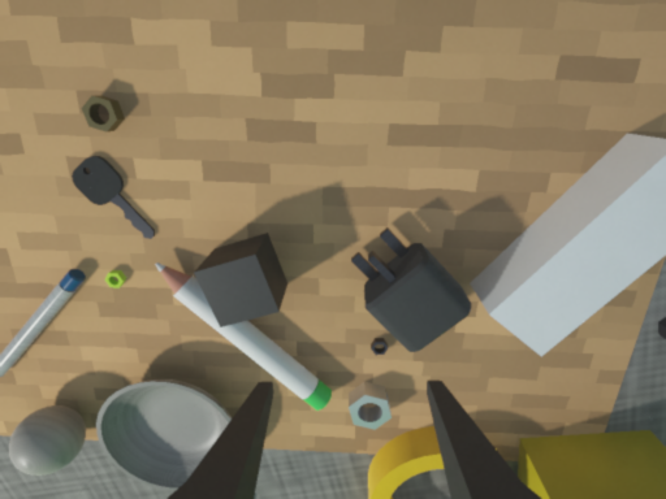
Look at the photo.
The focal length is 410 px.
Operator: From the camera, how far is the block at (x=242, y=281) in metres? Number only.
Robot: 0.213
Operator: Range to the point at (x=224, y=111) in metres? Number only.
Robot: 0.216
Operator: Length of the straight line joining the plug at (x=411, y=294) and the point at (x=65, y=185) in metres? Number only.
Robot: 0.204
